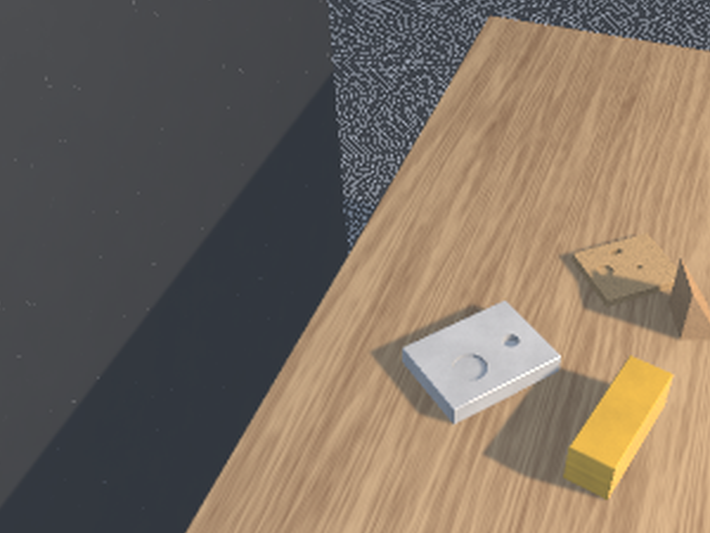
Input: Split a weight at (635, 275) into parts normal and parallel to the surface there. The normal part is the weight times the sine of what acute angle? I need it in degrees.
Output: 89
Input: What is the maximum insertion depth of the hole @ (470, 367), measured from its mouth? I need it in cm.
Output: 0.4
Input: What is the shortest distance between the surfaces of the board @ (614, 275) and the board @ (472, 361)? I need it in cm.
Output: 8.6
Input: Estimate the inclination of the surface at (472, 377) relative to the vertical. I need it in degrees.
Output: 82
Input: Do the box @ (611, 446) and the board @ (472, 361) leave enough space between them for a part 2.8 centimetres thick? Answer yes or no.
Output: yes
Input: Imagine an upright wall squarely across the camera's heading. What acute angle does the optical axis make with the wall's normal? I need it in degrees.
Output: 42
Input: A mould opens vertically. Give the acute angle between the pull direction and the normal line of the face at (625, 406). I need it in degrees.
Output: 0
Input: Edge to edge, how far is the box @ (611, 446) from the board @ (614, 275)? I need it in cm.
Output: 9.8
